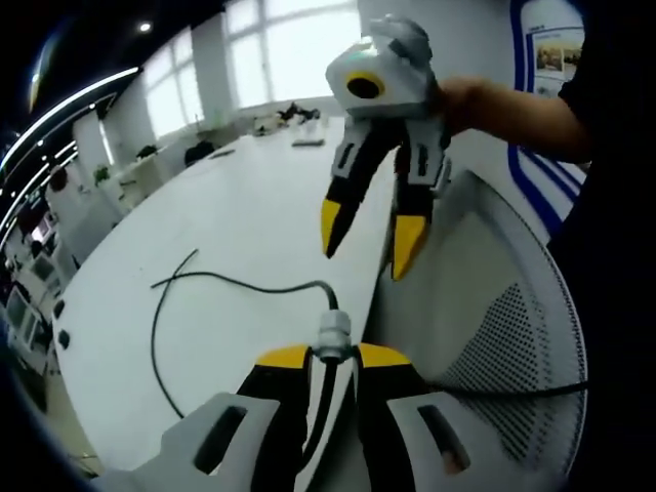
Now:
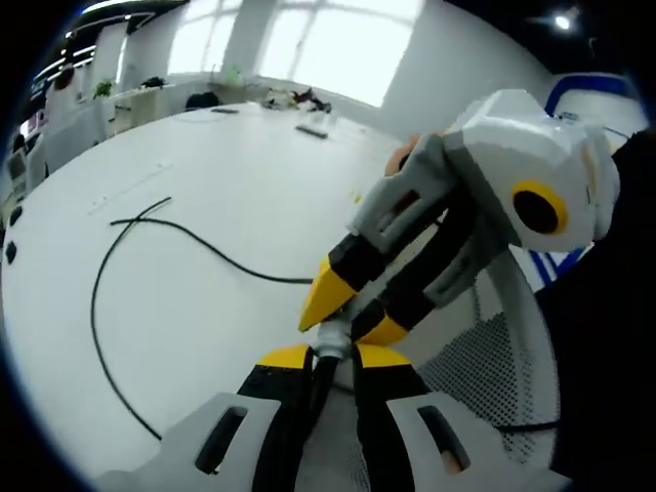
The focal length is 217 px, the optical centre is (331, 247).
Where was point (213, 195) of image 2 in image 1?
[234, 234]
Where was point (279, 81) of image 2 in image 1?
[261, 107]
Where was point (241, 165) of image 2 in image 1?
[251, 199]
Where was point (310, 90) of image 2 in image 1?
[293, 104]
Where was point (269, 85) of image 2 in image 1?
[253, 114]
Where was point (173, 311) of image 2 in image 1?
[224, 343]
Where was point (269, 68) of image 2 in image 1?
[246, 98]
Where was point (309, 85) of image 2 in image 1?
[290, 100]
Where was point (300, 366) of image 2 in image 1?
on the gripper
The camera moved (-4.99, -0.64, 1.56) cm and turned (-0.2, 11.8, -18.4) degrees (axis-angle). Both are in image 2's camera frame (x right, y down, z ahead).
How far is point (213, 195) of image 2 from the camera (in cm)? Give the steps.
In image 1: (234, 234)
Lens distortion: too large to triangulate
Depth ≈ 42.7 cm
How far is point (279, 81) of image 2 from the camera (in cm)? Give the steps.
In image 1: (261, 107)
Lens distortion: too large to triangulate
Depth ≈ 186.9 cm
